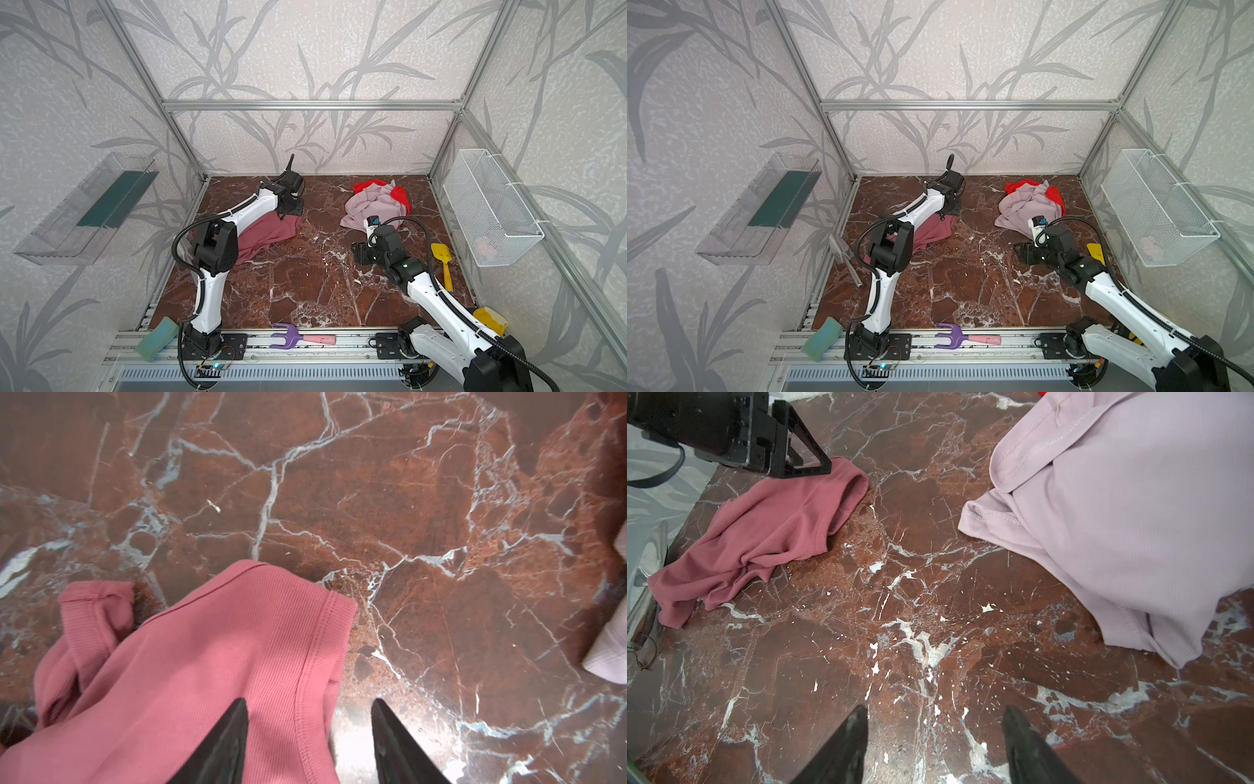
### What's the fingertip-to-target distance if the target is the lilac cloth near (1136, 510)?
(a) 33.7 centimetres
(b) 18.6 centimetres
(c) 111.3 centimetres
(d) 61.3 centimetres
b

